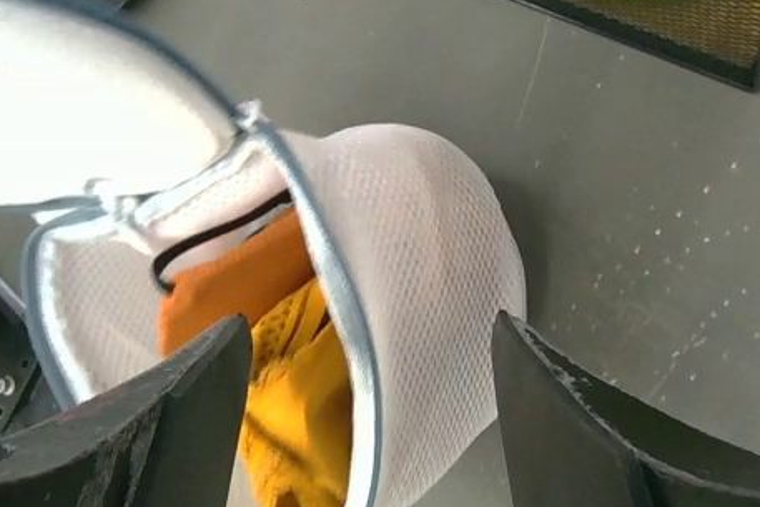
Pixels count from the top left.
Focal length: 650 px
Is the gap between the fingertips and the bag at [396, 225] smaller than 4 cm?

no

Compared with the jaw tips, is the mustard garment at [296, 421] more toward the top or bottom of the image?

bottom

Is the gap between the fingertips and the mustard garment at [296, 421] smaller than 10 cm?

yes

